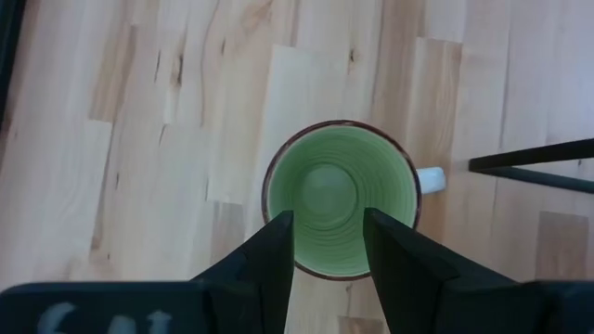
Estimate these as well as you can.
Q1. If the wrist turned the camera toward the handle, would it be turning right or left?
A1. Right

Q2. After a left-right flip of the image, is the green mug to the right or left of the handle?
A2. Right

